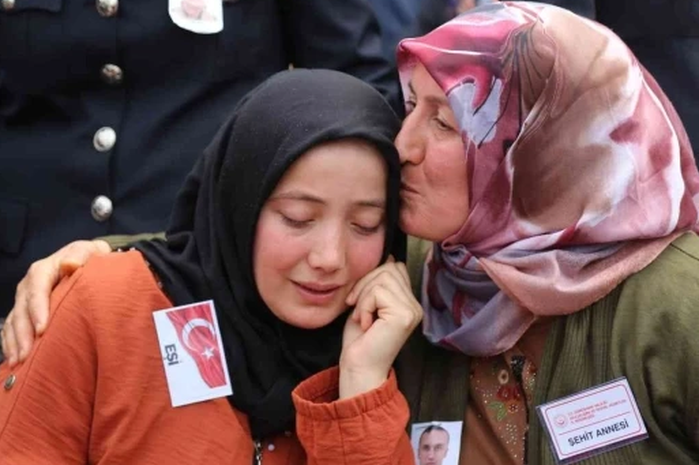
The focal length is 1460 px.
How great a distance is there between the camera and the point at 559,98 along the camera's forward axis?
7.69 ft

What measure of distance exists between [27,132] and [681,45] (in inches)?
53.3

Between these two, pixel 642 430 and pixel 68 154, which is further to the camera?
pixel 68 154

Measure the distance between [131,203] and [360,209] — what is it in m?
0.76

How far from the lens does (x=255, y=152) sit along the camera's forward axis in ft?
7.71

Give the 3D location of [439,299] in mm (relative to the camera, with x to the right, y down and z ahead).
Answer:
(158, 117, 2555)

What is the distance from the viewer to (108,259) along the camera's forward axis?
2432 mm

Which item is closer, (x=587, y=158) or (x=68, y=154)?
(x=587, y=158)

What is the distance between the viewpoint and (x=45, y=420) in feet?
7.63

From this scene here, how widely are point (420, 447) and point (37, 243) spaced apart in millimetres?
970

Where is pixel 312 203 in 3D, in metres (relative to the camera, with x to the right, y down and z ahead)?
(-0.06, -0.05, 2.33)

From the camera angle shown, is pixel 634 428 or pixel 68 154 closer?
pixel 634 428

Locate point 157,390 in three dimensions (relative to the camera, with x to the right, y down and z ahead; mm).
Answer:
(-311, 256, 2374)

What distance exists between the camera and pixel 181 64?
294 centimetres

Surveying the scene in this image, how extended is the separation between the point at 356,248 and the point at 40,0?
94 cm

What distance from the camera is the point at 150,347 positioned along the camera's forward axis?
7.79 feet

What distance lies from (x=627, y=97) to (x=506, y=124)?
0.66 feet

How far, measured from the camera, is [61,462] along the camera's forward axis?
7.66 feet

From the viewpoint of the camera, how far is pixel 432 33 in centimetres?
246

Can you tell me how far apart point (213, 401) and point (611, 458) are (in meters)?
0.65

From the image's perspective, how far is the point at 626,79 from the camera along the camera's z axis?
2367 mm
